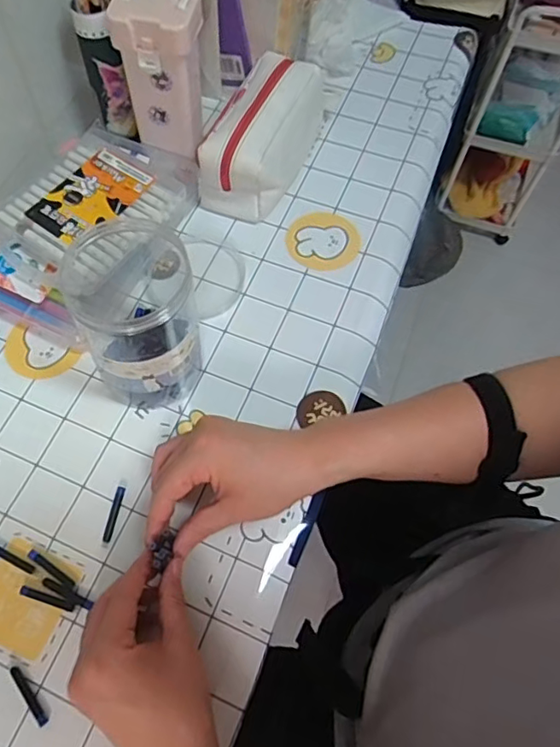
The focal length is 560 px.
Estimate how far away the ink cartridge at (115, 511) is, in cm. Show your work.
Endpoints: (122, 485), (105, 545)
Real span: about 5.3 cm
Apparent span = sqrt((122 - 105)^2 + (545 - 485)^2) = 62 px
Distance from the camera = focal length * real span / apparent span = 560 * 5.3 / 62 = 47.9 cm
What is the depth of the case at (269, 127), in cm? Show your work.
Endpoints: (309, 63), (215, 213)
Real span: about 19.8 cm
Apparent span = sqrt((309 - 215)^2 + (213 - 63)^2) = 177 px
Distance from the camera = focal length * real span / apparent span = 560 * 19.8 / 177 = 62.6 cm
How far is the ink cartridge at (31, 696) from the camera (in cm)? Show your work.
Endpoints: (13, 664), (45, 726)
Real span: about 5.1 cm
Apparent span = sqrt((45 - 13)^2 + (726 - 664)^2) = 70 px
Distance from the camera = focal length * real span / apparent span = 560 * 5.1 / 70 = 40.8 cm
